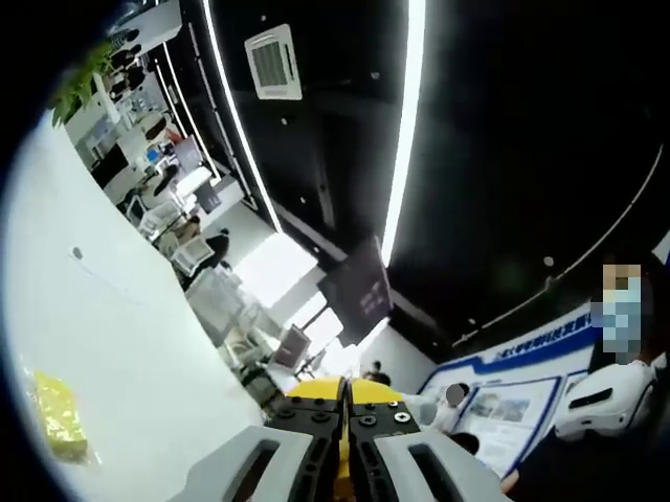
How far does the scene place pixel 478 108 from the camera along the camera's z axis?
3.457ft

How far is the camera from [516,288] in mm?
1980

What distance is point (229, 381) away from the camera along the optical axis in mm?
667

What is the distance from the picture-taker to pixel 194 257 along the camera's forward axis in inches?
100.14

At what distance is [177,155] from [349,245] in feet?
10.924

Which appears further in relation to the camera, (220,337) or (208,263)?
(208,263)

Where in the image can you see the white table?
(126, 345)

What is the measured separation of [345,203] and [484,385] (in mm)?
3060

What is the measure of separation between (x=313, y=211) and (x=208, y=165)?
15.101 feet

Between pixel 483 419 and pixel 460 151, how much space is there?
2.388m

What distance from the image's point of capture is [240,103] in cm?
262.4

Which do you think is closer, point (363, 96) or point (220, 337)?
point (220, 337)

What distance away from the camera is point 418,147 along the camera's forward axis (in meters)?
1.720

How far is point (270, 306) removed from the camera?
4.856 metres

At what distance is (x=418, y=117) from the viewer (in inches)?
49.51

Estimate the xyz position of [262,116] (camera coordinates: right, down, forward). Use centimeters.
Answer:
(-131.7, -246.9, 263.6)

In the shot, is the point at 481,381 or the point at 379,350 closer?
the point at 481,381

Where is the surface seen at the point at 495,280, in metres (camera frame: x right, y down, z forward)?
(1.742, 0.077, 2.169)
